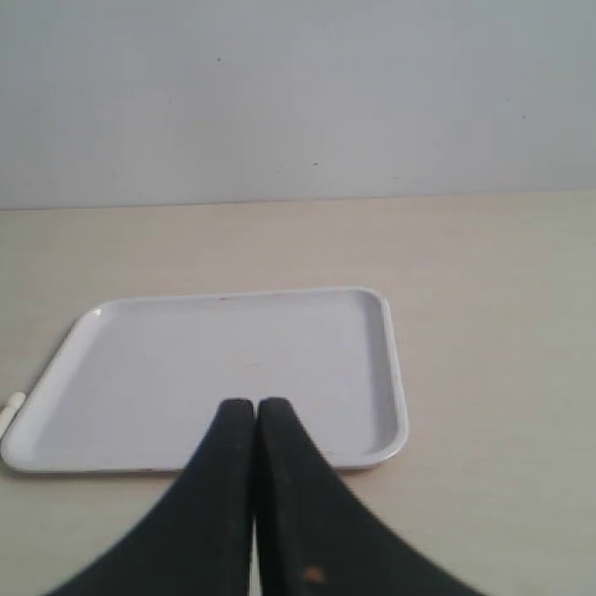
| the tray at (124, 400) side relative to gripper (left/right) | Left |
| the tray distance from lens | 17.2 in |
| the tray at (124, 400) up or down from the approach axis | Down |
